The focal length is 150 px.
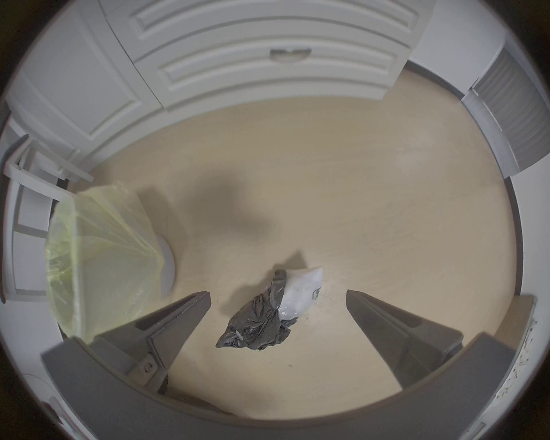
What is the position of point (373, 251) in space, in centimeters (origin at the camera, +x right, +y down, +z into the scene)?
(23.0, 7.1, 30.7)

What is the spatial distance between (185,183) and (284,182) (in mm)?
263

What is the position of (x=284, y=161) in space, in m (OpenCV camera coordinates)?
(0.024, -0.148, 0.360)

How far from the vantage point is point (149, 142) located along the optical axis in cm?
40.1

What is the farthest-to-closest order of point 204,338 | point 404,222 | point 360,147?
point 360,147
point 404,222
point 204,338

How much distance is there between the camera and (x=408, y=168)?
1.168 ft

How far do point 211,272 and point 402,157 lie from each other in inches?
25.20

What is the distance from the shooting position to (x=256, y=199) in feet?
1.118

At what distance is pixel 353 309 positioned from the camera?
8.2 cm

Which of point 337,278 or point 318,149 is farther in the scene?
point 318,149

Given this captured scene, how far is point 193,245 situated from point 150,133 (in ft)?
1.593

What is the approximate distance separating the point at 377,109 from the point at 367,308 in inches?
26.80

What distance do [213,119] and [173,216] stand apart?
33.2cm

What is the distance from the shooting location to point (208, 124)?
0.401 metres

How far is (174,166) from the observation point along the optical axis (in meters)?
0.370

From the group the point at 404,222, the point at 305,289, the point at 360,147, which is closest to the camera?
the point at 305,289

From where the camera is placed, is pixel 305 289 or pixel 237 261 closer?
pixel 305 289

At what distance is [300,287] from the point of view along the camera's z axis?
221 mm

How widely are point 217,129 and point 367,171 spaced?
449mm

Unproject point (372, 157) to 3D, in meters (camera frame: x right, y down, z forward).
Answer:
(0.281, -0.181, 0.362)

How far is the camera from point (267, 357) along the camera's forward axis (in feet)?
0.856

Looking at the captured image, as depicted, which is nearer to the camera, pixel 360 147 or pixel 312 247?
pixel 312 247

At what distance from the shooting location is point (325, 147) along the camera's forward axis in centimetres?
36.9
